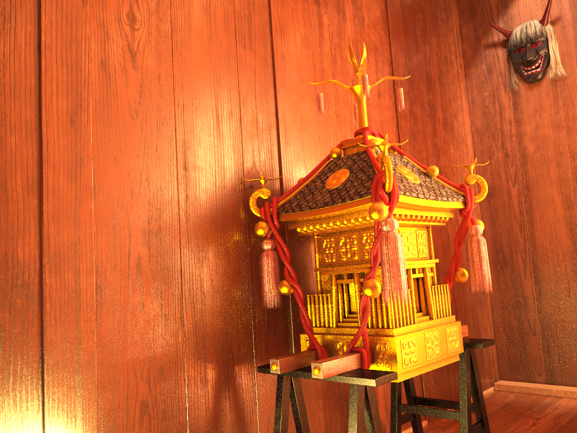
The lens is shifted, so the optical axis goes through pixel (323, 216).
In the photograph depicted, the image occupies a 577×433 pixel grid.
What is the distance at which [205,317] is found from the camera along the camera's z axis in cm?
153

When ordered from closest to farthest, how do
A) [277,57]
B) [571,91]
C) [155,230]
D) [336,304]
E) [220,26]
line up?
[155,230] → [336,304] → [220,26] → [277,57] → [571,91]

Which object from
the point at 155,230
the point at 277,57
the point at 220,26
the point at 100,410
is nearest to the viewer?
the point at 100,410

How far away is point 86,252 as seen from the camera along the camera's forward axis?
129 cm

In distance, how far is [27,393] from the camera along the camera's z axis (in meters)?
1.15

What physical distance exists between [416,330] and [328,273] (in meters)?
0.32

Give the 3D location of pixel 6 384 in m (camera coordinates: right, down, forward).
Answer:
(-0.72, 0.38, 1.13)

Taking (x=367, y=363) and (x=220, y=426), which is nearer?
(x=367, y=363)

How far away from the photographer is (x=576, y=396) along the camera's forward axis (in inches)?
98.9

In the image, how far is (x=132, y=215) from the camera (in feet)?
4.59

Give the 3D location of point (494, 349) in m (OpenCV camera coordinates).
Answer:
(1.00, 0.78, 2.90)

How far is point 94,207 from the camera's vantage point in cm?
133

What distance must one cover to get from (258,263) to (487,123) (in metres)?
1.92

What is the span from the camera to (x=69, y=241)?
1258mm

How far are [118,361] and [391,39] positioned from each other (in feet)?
6.45

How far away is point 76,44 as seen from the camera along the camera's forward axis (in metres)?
1.34

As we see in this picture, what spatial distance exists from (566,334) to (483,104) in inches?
55.1

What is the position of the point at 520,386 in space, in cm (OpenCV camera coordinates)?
(107, 92, 271)

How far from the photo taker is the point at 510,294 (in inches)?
113

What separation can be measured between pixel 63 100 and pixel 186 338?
736 millimetres

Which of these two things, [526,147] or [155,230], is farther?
[526,147]

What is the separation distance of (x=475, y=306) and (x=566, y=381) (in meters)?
0.59

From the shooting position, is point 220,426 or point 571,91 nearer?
point 220,426
